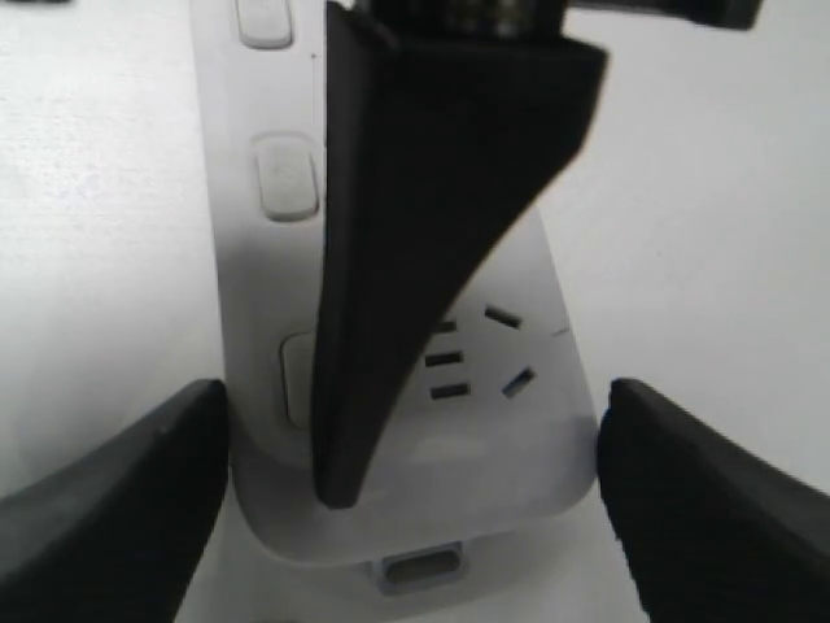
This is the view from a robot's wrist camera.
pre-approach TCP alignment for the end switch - 0.9in to the left / 0.6in up
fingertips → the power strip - 0.7in
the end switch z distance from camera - 4.6in
